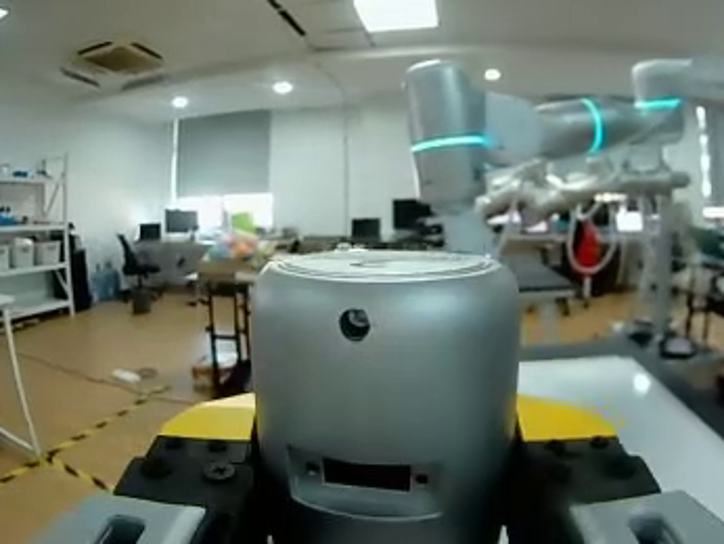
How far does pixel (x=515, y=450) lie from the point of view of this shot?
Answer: about 0.3 feet
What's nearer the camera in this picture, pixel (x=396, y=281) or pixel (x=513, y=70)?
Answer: pixel (x=396, y=281)
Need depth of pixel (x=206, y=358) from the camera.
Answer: about 9.8 feet
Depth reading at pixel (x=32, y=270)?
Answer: about 11.7 feet
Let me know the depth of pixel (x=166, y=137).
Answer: about 19.0 feet
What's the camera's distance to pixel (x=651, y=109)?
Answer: about 2.2 feet
